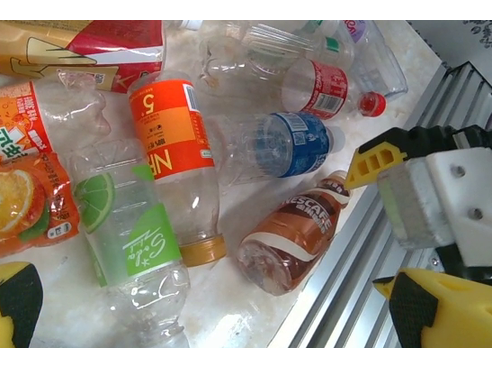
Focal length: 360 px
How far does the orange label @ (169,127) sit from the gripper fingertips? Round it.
About 0.20 m.
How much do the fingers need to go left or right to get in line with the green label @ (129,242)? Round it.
Left by 0.06 m.
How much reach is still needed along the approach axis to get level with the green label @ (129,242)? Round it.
About 0.12 m.
